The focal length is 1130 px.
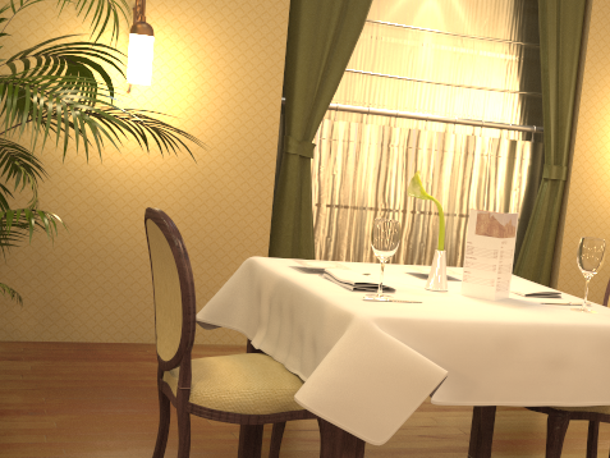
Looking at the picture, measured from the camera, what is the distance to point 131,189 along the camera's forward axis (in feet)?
19.5

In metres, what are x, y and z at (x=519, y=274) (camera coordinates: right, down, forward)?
(1.30, 0.27, 6.77)

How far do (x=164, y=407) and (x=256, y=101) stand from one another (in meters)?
2.81

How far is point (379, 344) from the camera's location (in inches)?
116

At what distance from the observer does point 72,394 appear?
489 cm

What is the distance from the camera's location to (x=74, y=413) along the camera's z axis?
4596mm

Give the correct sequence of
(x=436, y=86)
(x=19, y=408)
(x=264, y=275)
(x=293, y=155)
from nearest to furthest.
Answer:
(x=264, y=275) → (x=19, y=408) → (x=293, y=155) → (x=436, y=86)

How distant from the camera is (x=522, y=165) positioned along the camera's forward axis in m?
6.83

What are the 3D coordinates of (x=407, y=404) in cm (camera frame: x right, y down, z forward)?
(27, 46, 295)

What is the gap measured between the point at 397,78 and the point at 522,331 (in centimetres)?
356

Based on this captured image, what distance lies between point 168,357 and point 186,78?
9.34ft

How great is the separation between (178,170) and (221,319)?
210 centimetres

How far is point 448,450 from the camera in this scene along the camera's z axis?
14.7 ft

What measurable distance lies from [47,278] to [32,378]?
846 millimetres

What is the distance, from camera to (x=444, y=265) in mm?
3586

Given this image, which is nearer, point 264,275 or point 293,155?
point 264,275

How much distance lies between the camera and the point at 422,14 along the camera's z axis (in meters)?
6.56

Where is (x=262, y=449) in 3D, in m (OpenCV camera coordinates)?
(-0.16, 0.84, 4.30)

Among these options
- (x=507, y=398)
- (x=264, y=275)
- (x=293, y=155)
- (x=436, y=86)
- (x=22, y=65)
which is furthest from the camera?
(x=436, y=86)

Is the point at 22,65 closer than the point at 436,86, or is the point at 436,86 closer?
the point at 22,65

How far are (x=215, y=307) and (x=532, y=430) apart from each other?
5.50ft

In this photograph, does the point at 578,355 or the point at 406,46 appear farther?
the point at 406,46

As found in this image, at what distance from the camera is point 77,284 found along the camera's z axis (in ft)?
19.4
